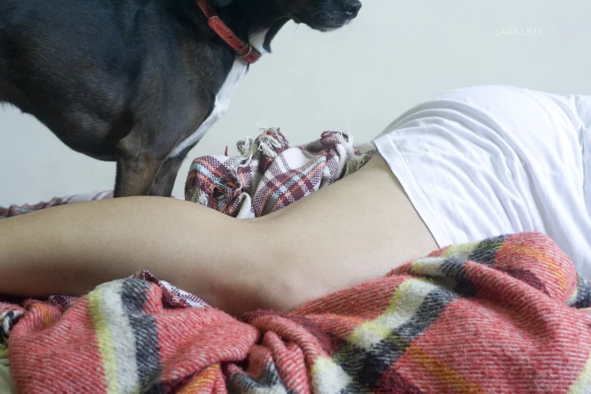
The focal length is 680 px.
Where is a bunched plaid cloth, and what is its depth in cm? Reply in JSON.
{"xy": [272, 172], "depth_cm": 109.1}
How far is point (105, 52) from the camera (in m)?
1.340
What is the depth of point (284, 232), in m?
0.894
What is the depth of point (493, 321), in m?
0.756
